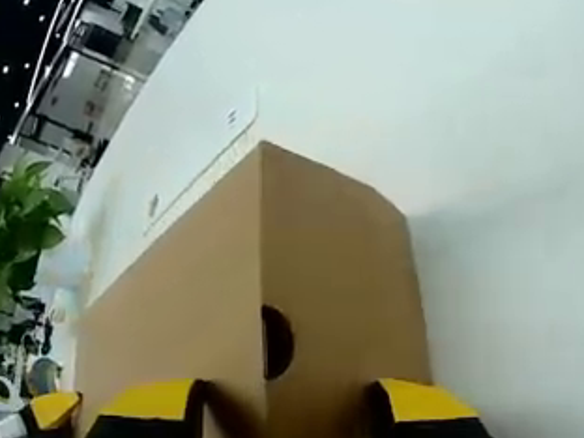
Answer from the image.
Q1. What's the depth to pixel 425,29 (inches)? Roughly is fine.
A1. approx. 9 inches

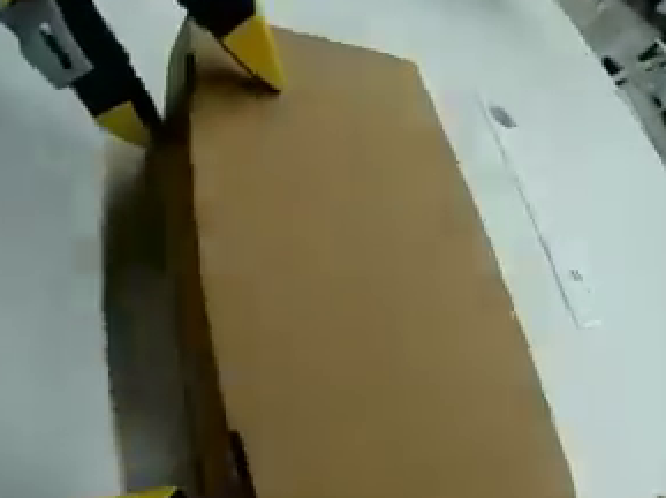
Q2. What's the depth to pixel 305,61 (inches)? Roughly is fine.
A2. approx. 10 inches

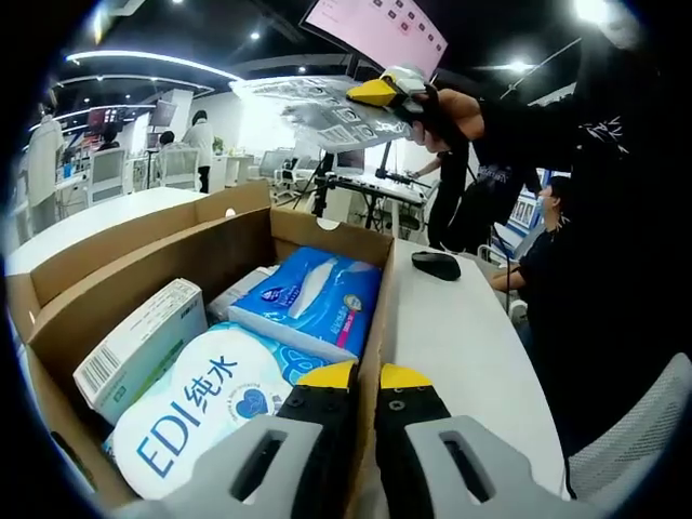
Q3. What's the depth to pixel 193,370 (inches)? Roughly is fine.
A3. approx. 3 inches

